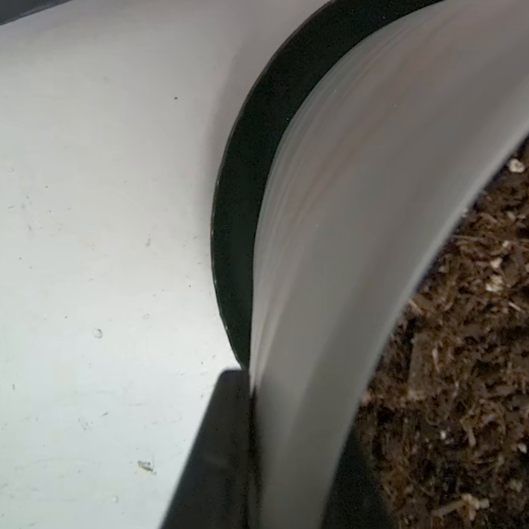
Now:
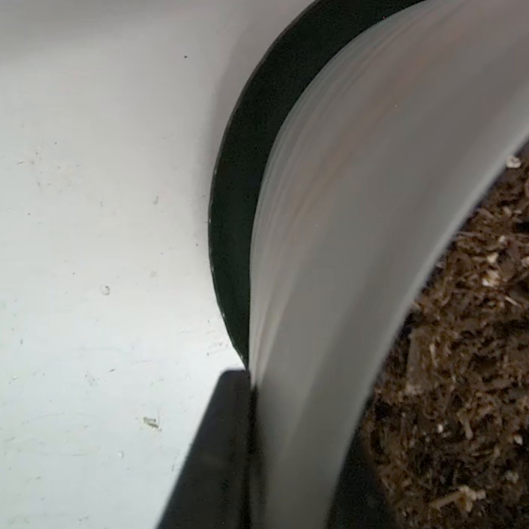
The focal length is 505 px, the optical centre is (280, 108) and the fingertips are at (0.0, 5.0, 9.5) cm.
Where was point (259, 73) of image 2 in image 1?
[256, 91]
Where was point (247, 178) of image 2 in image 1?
[246, 198]
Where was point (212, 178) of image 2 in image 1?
[208, 216]
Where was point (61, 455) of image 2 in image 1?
[55, 500]
